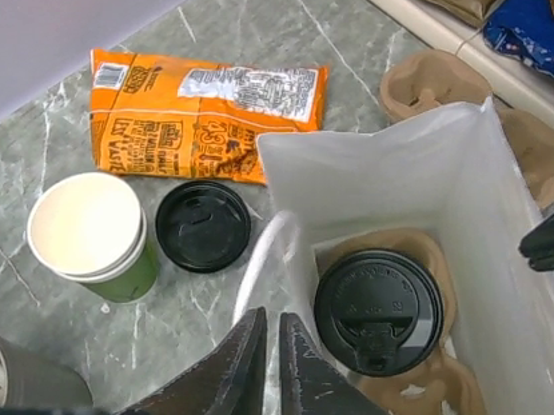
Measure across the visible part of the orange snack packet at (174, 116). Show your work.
True size ≈ 25.0 cm
Endpoints: (90, 110), (319, 127)
Apparent size = √((319 − 90)² + (127 − 110)²) = 230 px
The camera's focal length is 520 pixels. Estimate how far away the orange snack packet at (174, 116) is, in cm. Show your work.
Depth = focal length × true size ÷ apparent size = 520 × 25.0 ÷ 230 = 56.5 cm
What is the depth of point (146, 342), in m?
0.505
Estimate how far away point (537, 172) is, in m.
0.546
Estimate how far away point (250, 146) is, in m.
0.545
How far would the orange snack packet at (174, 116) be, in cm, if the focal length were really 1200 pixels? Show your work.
Depth = focal length × true size ÷ apparent size = 1200 × 25.0 ÷ 230 = 130.4 cm
